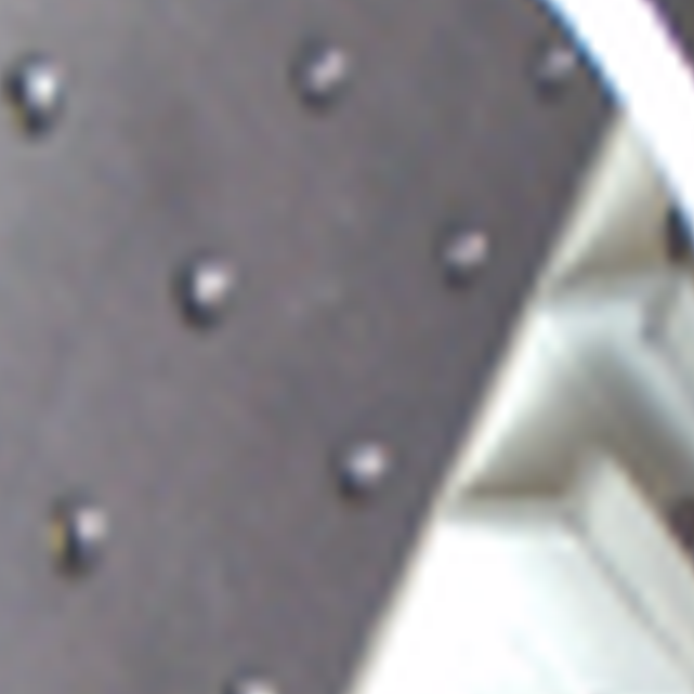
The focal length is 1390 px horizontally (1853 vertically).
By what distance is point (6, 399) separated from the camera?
0.138 meters

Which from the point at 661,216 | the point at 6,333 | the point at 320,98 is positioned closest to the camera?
the point at 6,333

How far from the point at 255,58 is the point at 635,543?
58 millimetres

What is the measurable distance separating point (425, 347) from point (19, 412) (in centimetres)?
5.0

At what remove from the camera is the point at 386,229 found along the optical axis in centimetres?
16.2

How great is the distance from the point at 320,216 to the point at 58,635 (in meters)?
0.046

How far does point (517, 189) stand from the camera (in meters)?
0.172

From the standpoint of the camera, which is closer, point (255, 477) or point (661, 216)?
point (255, 477)

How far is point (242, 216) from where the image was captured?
0.153 meters

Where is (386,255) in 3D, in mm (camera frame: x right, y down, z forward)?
(5, -8, 162)

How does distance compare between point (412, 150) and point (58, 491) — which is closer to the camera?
point (58, 491)

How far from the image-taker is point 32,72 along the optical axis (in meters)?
0.143

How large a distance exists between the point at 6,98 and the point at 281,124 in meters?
0.032

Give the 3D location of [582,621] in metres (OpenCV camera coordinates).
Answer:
(0.026, 0.023, 0.154)

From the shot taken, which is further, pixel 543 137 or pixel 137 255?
pixel 543 137

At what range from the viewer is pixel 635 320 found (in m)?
0.151

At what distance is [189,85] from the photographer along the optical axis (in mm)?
150

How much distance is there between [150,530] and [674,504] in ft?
0.247

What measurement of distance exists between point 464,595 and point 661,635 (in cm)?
2.6

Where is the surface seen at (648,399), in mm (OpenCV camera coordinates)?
(35, 4, 161)

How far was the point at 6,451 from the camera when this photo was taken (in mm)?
138

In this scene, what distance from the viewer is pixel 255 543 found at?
0.151 metres

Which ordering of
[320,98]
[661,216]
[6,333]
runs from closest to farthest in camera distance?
[6,333] → [320,98] → [661,216]
